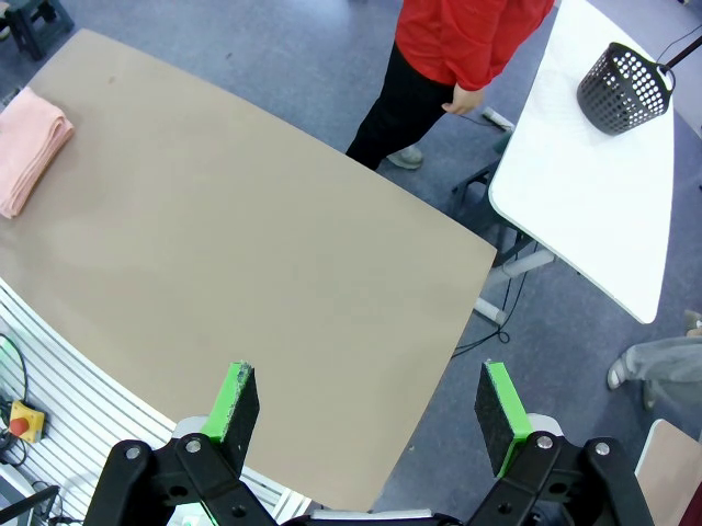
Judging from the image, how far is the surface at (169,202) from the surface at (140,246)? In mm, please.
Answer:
100 millimetres
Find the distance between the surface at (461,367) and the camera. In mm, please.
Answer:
1635 millimetres
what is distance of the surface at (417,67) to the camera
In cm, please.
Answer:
85.1 centimetres
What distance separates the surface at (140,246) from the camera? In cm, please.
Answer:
66.8 centimetres
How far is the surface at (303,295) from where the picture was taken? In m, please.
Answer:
0.703 metres
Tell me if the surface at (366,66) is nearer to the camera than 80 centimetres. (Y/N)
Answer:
N
